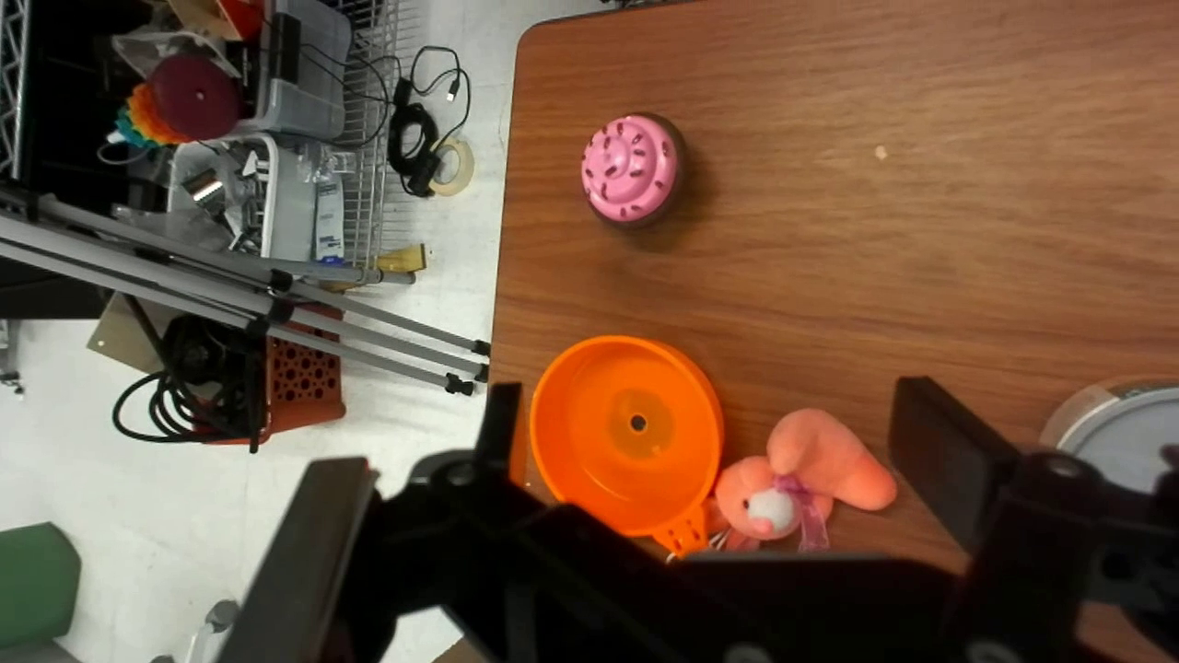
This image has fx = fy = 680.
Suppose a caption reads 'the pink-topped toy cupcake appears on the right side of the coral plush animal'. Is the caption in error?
yes
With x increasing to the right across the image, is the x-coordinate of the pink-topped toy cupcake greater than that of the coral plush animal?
no
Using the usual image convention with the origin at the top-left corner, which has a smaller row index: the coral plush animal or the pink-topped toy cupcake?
the pink-topped toy cupcake
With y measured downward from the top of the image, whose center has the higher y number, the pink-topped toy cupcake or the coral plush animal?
the coral plush animal
